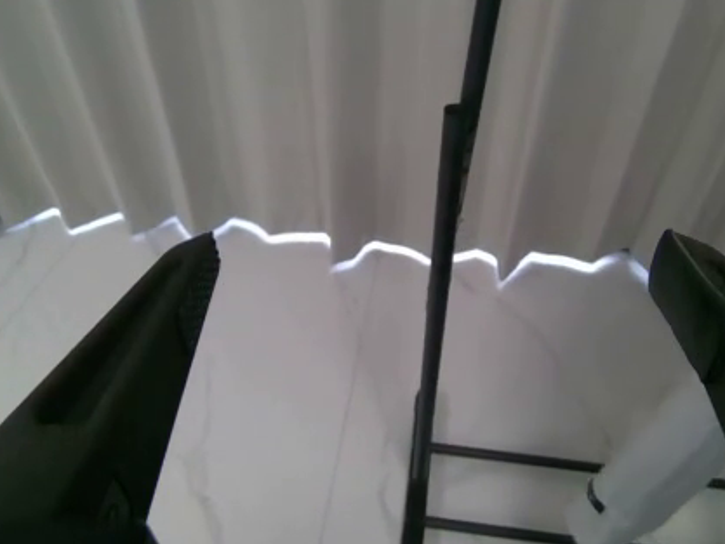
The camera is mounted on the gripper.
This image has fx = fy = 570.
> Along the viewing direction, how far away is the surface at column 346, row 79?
Looks like 1.167 meters.
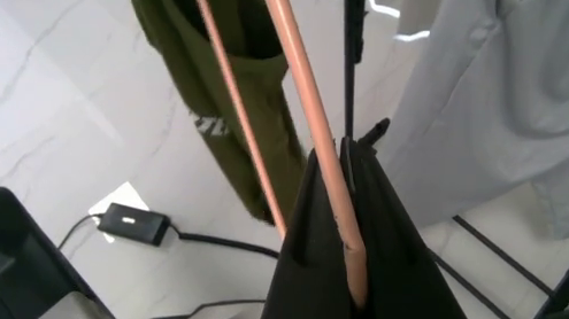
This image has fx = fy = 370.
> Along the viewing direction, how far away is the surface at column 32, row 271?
Looks like 0.440 meters.
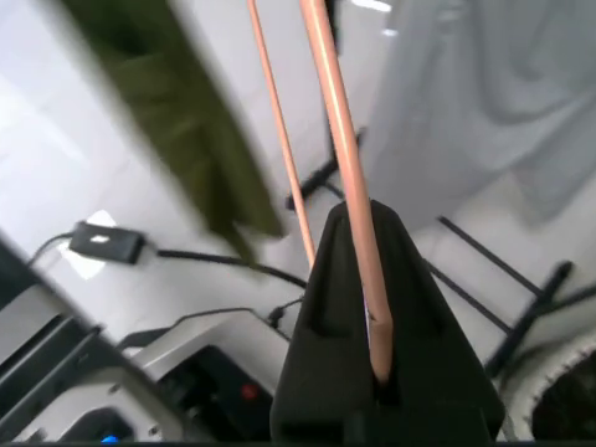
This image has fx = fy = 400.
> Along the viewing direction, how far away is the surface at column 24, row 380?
Looks like 0.419 meters.
